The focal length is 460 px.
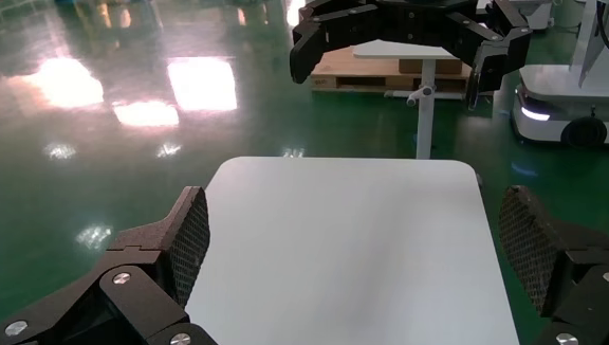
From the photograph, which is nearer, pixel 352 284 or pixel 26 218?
pixel 352 284

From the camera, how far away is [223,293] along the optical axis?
652mm

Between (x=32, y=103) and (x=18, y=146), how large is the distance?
0.521 meters

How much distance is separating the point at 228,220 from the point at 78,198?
135.9cm

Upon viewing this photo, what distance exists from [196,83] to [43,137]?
923 millimetres

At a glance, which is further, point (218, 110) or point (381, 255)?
point (218, 110)

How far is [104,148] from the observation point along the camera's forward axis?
7.269 ft

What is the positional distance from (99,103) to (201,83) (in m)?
0.597

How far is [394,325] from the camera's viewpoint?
0.603 meters

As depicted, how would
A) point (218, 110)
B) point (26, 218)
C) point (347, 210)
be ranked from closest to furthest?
point (347, 210), point (26, 218), point (218, 110)

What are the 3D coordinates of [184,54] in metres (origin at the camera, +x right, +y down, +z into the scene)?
(-0.848, -0.836, 3.287)

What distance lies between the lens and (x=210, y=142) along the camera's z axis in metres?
2.293

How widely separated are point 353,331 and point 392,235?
0.200m

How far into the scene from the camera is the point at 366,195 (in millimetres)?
833

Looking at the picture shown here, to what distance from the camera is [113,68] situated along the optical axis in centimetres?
307.2

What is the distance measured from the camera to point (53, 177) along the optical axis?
2.008 metres

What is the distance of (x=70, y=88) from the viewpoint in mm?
2795

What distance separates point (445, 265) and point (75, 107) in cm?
246.4

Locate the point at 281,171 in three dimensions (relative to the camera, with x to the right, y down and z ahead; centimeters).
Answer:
(-4.3, -0.1, 89.0)

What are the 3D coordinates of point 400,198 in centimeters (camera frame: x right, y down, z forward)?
(17.2, 4.7, 82.1)

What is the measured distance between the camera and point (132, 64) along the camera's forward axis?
3121mm

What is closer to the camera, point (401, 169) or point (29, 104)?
point (401, 169)

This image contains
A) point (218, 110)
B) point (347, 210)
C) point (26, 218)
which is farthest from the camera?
point (218, 110)
